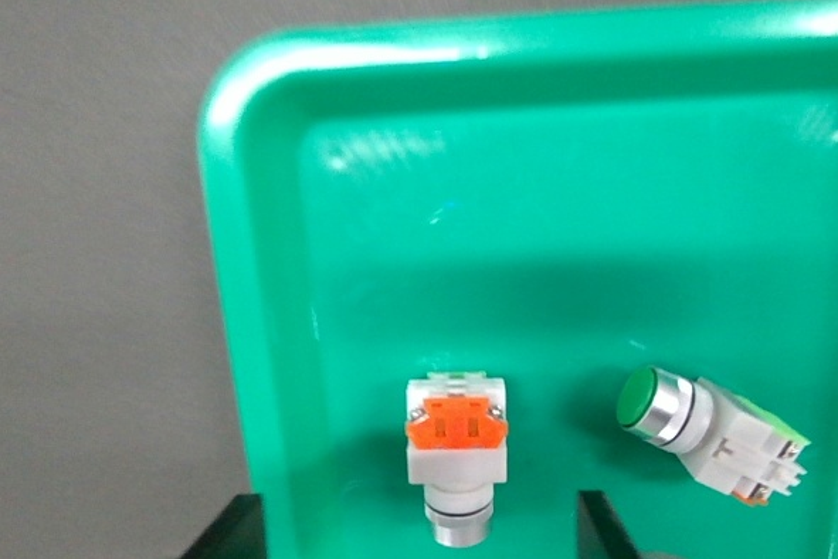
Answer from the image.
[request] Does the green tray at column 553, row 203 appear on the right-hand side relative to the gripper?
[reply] Yes
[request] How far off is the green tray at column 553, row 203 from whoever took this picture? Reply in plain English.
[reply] Somewhere near 20.7 cm.
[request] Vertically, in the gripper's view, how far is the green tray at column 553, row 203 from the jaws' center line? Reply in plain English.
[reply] Estimate: 10.3 cm up.
